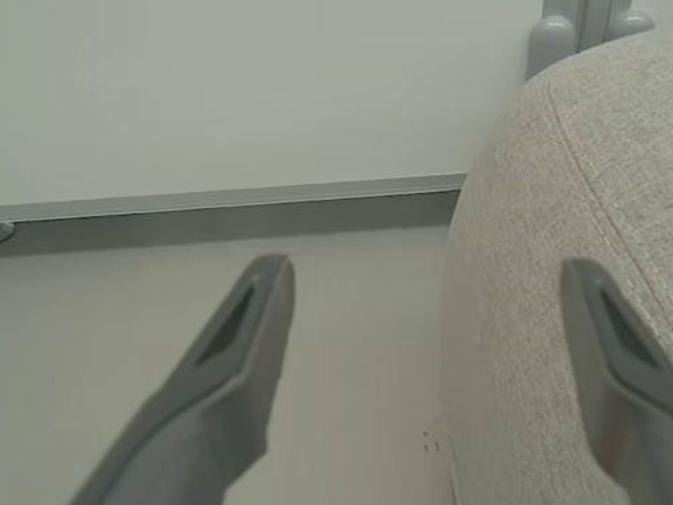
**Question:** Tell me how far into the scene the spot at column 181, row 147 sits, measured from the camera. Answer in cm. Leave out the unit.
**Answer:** 65.1

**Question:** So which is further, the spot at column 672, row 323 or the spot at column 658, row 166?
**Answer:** spot at column 658, row 166

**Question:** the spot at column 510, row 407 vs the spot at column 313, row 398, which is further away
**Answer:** spot at column 313, row 398

